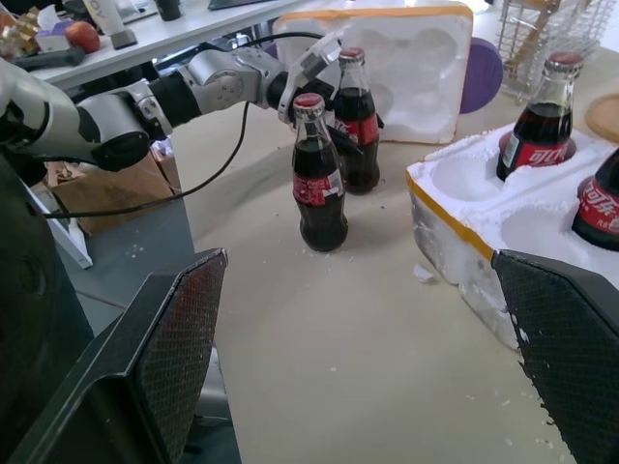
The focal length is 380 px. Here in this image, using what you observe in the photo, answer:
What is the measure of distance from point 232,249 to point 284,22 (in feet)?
0.909

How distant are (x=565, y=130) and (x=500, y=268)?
0.311 m

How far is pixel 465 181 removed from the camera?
37.6cm

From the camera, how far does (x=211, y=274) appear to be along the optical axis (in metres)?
0.091

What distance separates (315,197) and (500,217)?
0.170 m

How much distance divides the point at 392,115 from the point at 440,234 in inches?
9.54

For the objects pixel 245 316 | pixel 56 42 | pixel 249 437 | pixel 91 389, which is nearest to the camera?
pixel 91 389

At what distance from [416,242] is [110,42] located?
132.2cm

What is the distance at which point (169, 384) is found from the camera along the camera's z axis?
0.066 meters

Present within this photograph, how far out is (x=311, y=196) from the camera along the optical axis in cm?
38.8

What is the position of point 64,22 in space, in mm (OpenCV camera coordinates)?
(-782, -678, 1225)

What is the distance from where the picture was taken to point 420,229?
1.277ft

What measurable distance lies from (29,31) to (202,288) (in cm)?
152.1

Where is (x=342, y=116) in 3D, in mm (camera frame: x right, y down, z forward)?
(43, -131, 435)

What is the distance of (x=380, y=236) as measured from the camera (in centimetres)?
45.2

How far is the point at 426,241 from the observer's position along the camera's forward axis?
0.389 meters

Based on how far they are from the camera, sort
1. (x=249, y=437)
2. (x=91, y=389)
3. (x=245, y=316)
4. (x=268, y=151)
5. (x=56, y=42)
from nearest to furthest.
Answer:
(x=91, y=389) → (x=249, y=437) → (x=245, y=316) → (x=268, y=151) → (x=56, y=42)

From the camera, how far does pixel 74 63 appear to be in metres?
1.171

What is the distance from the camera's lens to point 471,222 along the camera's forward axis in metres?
0.308

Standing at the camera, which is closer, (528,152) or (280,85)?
(528,152)

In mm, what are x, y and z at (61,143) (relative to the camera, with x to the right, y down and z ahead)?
(-236, -85, 366)

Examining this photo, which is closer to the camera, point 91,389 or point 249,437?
point 91,389
